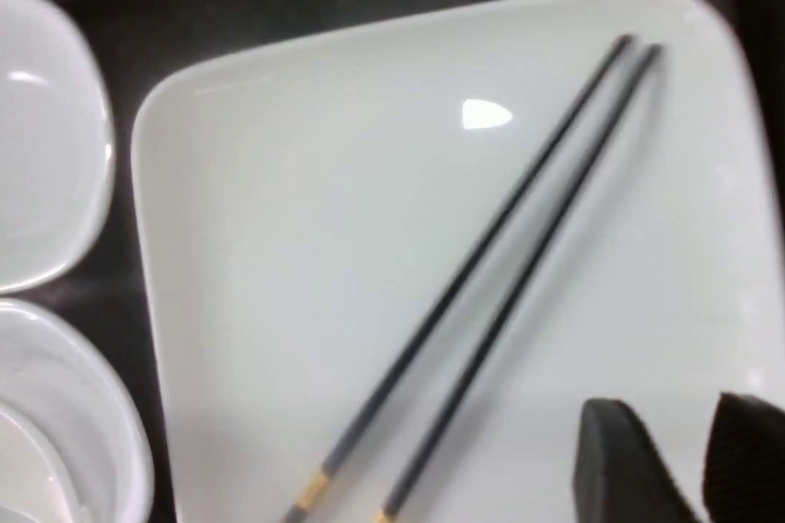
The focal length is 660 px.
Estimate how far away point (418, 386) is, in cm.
26.8
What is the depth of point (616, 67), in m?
0.25
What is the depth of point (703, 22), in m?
0.23
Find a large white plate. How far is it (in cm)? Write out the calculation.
Location: (297, 253)
Endpoints: (149, 312), (781, 240)
Size in pixels = √((781 - 149)² + (312 - 240)²) = 636 px
Actual size ≈ 24.8 cm
Depth = focal length × actual size / size in pixels = 660 × 24.8 / 636 = 25.7 cm
